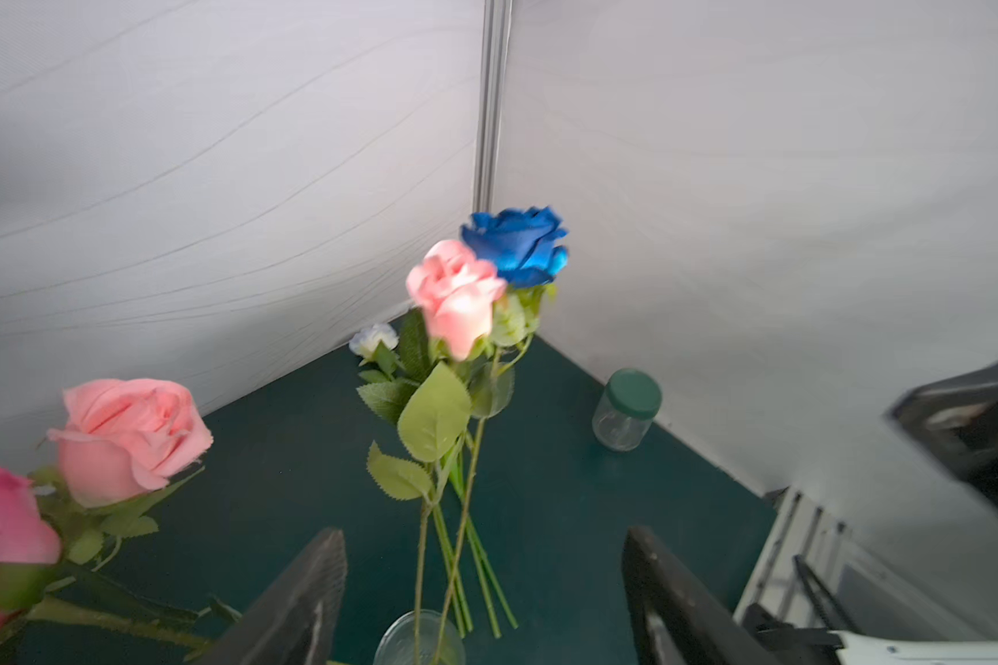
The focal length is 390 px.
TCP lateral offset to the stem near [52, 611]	Left by 17.4 cm
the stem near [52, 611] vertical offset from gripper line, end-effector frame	Down by 7.6 cm
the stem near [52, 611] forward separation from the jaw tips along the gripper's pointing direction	2.9 cm
